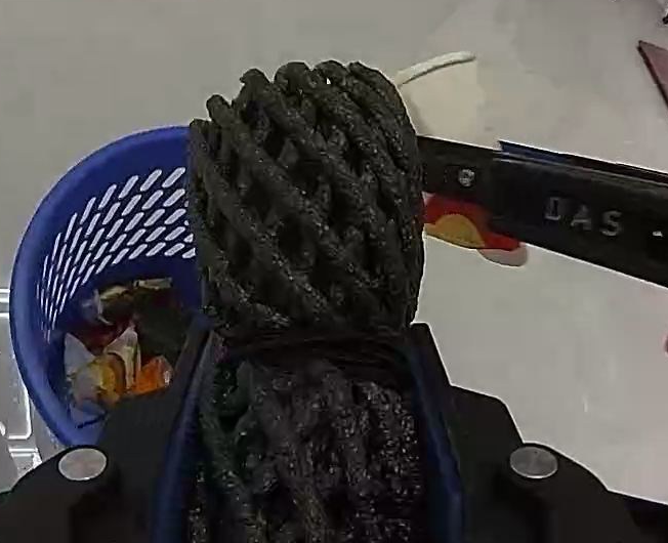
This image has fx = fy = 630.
Query: Judge whether the spot at pixel (270,351) lies more than 21 centimetres away from the camera. Return a boolean.
Result: False
Query: Which sits closer to the camera, the spot at pixel (308,529) or the spot at pixel (498,337), in this frame?
Result: spot at pixel (308,529)
Query: Tell me the distance between the camera and the spot at pixel (258,101). Use cm. A rough figure will do. Number only.
Result: 11
Query: How much distance separates the camera from the spot at pixel (643,319)? Use cm. A rough figure will do. Number only.
Result: 91
Query: Which one is more in the foreground, the spot at pixel (562,63) or the spot at pixel (332,437)?
Result: spot at pixel (332,437)
Query: What's the distance between the spot at pixel (308,529) and the spot at pixel (258,101)? Use cm. A rough figure will do. Number only.
Result: 7
